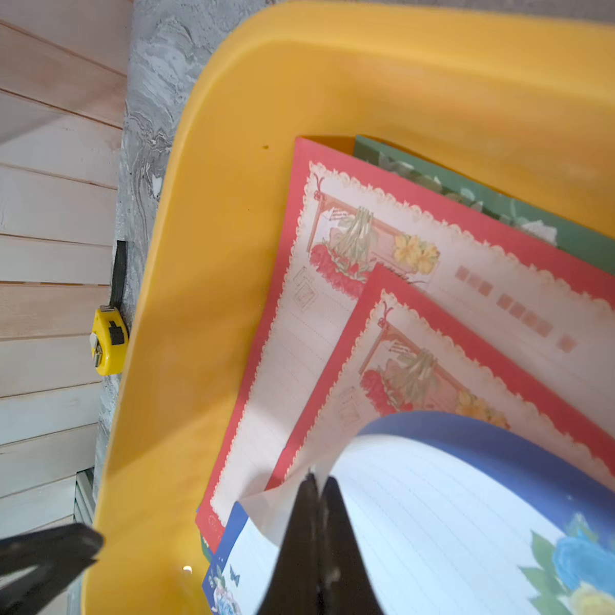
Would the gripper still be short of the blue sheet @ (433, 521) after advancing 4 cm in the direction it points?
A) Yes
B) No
B

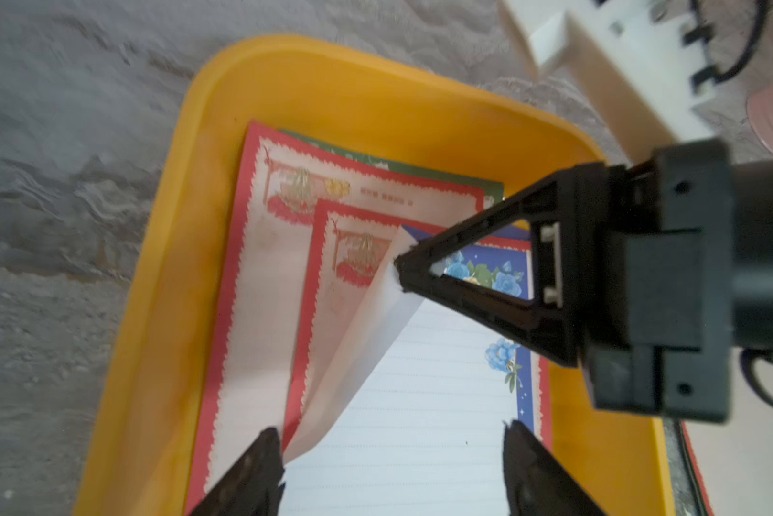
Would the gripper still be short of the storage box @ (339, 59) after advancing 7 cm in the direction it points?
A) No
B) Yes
B

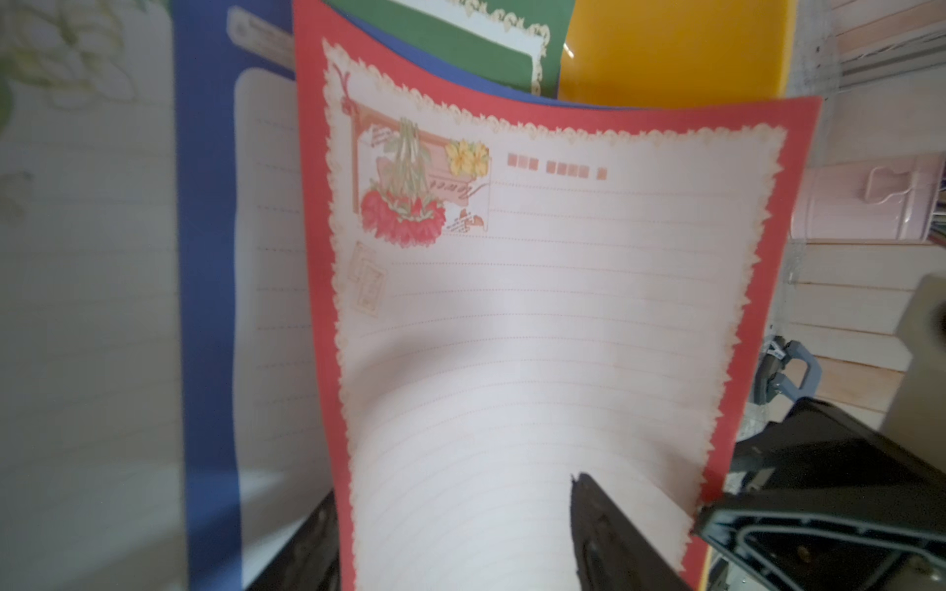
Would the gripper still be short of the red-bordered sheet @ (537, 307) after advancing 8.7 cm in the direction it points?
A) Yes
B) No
B

